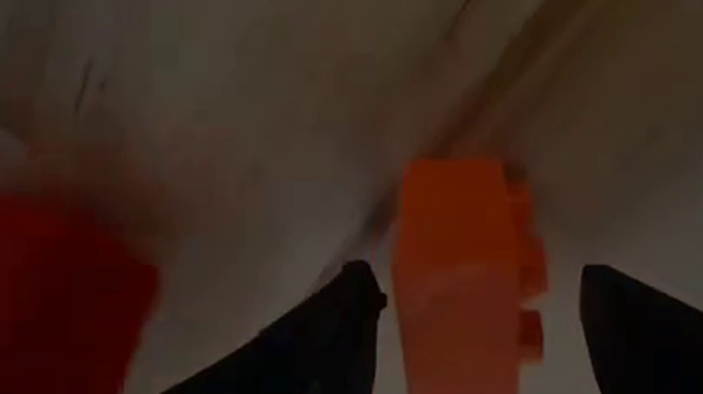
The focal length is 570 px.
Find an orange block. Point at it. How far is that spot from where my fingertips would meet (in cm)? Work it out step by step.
Where the fingertips would meet: pixel (487, 291), depth ≈ 11.0 cm
Orange block: pixel (468, 255), depth ≈ 8.9 cm
Forward = object depth − fingertip depth = 8.9 − 11.0 = -2.1 cm
Right of the fingertips ≈ -0.5 cm
Down from the fingertips ≈ -0.9 cm
Total distance = √(forward² + right² + down²) = √((-2.1)² + (-0.5)² + (-0.9)²) = 2.3 cm
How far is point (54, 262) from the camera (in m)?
0.11
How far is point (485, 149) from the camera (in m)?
0.11
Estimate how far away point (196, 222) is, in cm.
11.8
